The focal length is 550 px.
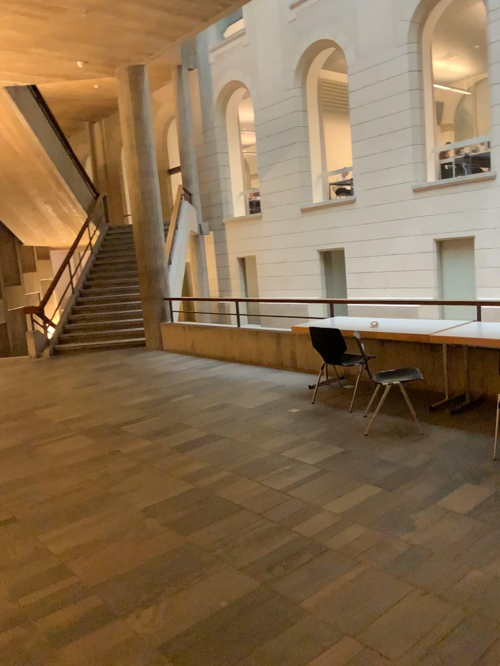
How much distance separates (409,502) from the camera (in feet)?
10.9

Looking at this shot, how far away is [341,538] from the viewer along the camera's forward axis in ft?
9.77

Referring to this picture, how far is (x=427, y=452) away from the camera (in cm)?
409

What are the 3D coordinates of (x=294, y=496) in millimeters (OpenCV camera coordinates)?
(277, 1062, 3537)

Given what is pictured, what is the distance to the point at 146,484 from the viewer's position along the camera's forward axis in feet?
12.9

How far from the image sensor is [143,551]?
301 cm

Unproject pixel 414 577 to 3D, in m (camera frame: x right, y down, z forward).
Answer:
(0.76, 1.15, 2.58)

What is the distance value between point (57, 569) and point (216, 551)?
83cm

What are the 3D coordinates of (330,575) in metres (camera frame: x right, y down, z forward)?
(0.38, 1.17, 2.65)

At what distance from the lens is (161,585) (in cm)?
269

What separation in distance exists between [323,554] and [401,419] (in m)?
2.27

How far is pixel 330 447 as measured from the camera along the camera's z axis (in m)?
4.36

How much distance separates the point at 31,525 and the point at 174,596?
129 centimetres

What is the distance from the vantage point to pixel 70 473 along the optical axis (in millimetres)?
4207

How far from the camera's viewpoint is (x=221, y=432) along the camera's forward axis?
16.4ft
